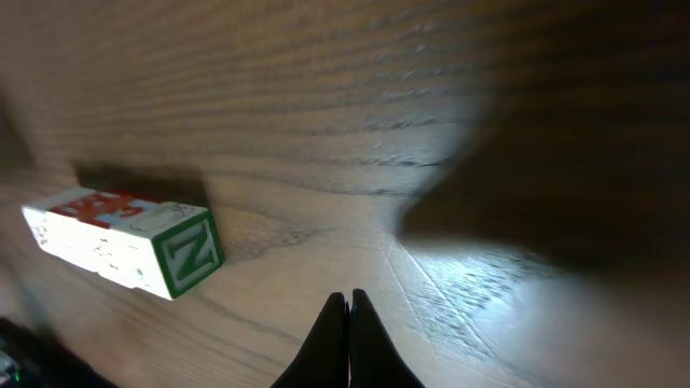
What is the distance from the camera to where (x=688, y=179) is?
2.72 inches

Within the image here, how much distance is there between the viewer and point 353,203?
0.11 meters

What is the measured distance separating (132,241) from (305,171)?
7.8cm

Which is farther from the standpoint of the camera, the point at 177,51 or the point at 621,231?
the point at 177,51

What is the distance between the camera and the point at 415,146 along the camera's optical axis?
9.5 cm

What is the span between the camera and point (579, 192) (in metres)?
0.08

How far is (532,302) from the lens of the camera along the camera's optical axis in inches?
3.74

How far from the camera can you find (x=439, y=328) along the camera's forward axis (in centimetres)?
11.5

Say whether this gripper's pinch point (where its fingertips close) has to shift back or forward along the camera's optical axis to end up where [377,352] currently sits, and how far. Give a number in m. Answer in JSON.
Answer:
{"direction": "back", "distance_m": 0.033}

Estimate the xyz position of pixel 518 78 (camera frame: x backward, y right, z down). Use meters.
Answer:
(-0.077, 0.039, -0.025)

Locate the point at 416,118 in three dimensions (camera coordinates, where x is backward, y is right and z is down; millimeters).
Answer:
(-92, 20, -20)

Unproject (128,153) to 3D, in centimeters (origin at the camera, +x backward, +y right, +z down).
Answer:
(-16.9, -10.4, -1.9)

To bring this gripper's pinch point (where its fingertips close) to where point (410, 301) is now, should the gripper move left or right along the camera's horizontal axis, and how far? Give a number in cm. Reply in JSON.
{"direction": "right", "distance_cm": 2.3}

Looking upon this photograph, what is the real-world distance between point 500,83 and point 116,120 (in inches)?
6.52

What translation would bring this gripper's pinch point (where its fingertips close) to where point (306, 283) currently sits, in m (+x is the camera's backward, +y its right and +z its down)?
(-0.045, -0.014, 0.002)

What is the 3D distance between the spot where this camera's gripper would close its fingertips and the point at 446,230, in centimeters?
3.9

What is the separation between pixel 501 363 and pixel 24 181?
0.33m

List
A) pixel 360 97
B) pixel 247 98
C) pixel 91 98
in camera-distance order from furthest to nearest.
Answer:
pixel 91 98 → pixel 247 98 → pixel 360 97

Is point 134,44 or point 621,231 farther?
point 134,44

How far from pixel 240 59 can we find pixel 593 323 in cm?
12.7

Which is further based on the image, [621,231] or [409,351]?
[409,351]

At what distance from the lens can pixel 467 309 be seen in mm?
107

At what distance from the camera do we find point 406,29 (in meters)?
0.09

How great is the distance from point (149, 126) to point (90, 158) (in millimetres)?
69

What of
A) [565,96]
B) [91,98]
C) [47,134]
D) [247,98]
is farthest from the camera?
[47,134]

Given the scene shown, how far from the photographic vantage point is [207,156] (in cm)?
14.1

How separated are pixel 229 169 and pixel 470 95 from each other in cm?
9.3
